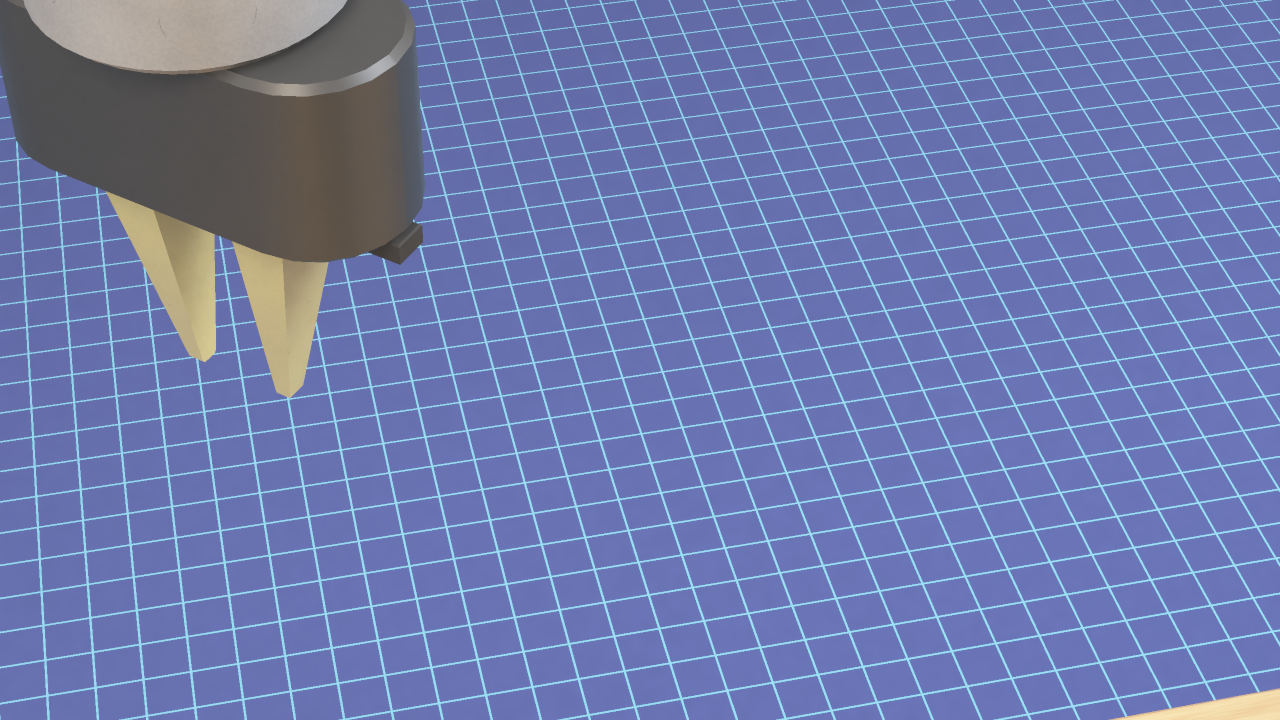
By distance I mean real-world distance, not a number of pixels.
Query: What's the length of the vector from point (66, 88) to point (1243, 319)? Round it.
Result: Around 1.5m
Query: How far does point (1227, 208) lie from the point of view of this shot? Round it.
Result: Around 2.0m
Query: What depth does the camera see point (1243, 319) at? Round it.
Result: Around 1.9m
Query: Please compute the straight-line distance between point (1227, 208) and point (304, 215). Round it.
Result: Around 1.6m
